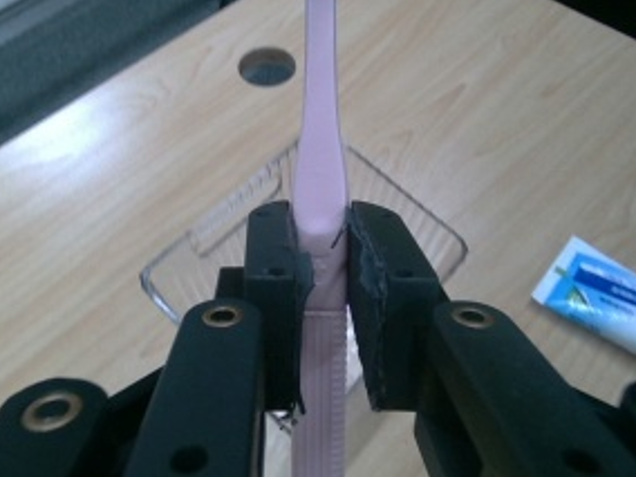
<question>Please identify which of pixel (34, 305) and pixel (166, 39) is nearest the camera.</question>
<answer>Pixel (34, 305) sits closer.</answer>
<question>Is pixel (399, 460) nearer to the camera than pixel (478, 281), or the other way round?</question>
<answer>Looks like pixel (399, 460).</answer>
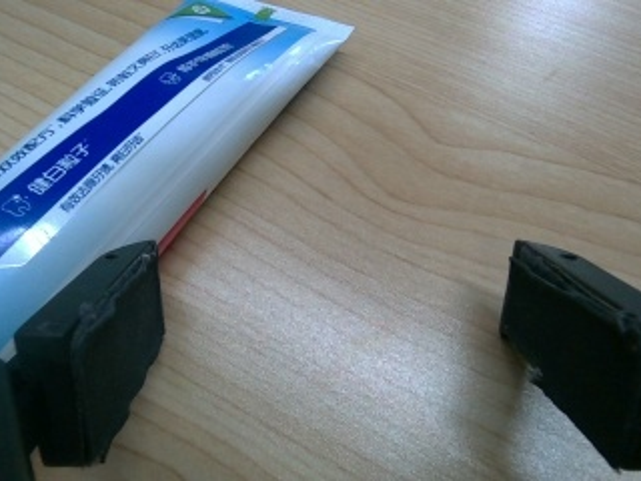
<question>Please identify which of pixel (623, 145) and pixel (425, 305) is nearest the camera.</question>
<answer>Pixel (425, 305) sits closer.</answer>
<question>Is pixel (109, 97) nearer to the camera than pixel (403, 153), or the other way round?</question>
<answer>Looks like pixel (109, 97).</answer>
